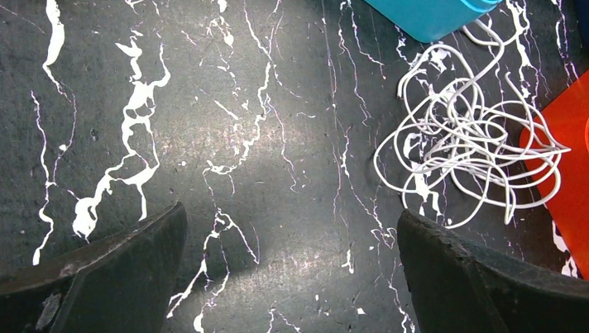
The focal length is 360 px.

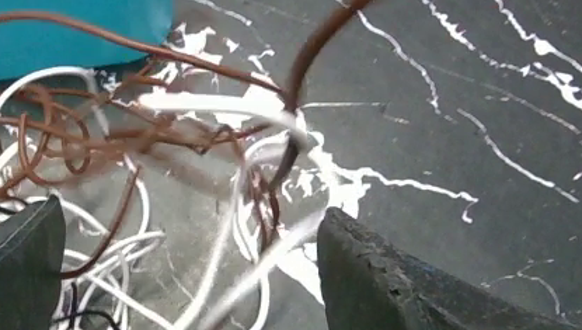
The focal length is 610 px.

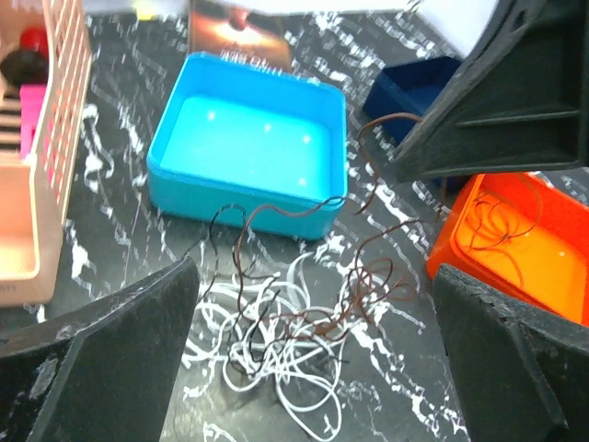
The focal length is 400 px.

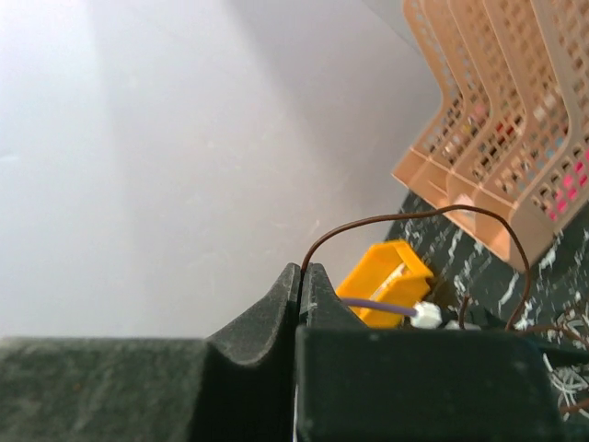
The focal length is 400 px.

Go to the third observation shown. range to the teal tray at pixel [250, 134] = 477 mm
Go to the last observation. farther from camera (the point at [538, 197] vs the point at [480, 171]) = the point at [480, 171]
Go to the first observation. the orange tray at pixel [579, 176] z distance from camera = 271 mm
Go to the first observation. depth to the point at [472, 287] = 86 mm
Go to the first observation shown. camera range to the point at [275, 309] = 219 mm
